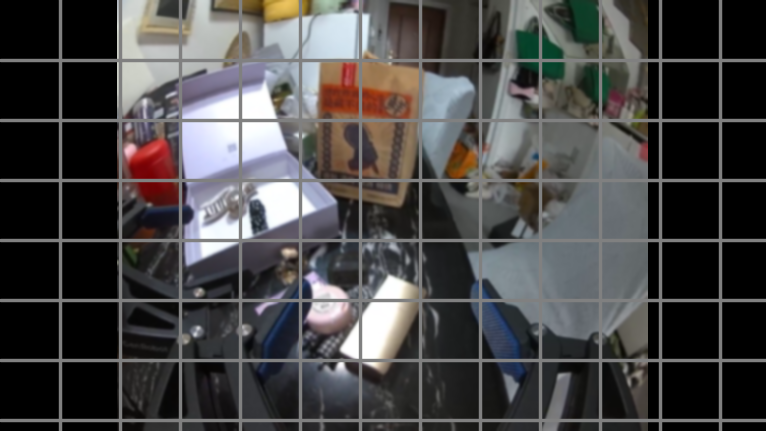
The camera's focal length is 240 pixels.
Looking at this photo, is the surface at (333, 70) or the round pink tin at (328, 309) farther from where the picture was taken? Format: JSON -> {"estimate": "surface at (333, 70)"}
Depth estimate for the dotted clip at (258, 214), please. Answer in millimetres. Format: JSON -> {"estimate_mm": 330}
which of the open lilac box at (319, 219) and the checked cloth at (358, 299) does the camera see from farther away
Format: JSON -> {"estimate": "open lilac box"}
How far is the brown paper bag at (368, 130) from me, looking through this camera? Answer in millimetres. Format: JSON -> {"estimate_mm": 342}
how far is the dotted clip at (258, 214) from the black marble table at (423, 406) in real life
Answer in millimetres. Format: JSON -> {"estimate_mm": 335}
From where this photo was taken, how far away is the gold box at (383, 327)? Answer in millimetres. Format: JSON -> {"estimate_mm": 201}
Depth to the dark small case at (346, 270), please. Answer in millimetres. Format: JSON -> {"estimate_mm": 298}
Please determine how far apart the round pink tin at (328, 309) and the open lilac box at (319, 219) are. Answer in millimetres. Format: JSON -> {"estimate_mm": 137}
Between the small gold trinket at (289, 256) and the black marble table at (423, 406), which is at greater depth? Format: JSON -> {"estimate": "small gold trinket"}
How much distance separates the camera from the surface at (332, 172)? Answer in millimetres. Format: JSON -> {"estimate_mm": 395}
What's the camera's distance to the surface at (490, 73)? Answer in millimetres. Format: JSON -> {"estimate_mm": 1775}
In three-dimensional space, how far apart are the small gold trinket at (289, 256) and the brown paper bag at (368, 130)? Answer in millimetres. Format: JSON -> {"estimate_mm": 214}
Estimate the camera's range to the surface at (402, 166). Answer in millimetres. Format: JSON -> {"estimate_mm": 363}
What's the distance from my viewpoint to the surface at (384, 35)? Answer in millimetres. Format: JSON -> {"estimate_mm": 2880}
